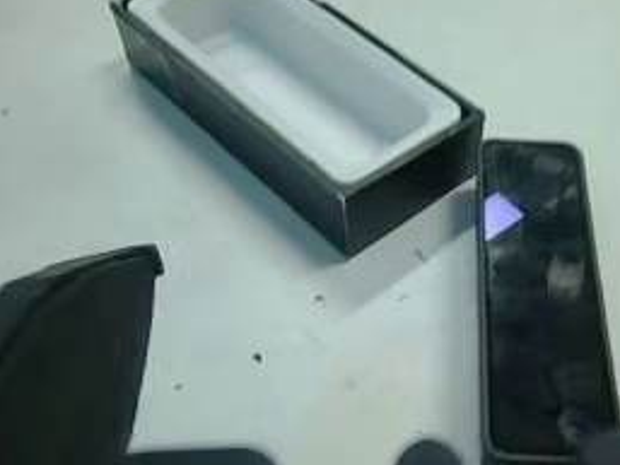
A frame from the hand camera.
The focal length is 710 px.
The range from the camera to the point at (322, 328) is 16.8 centimeters.
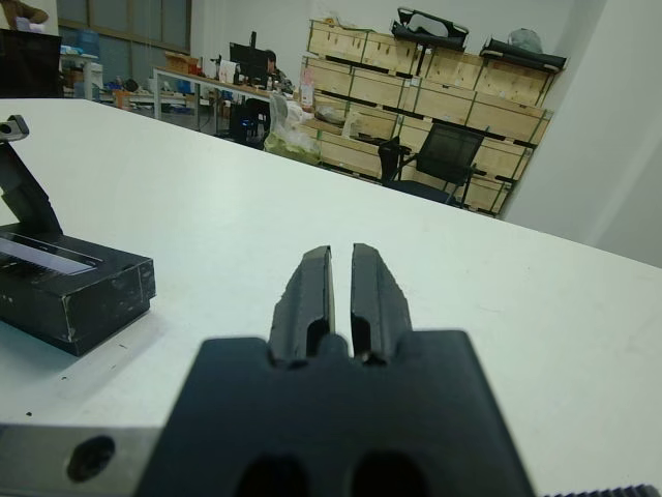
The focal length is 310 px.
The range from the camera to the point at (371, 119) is 289.8 centimeters.
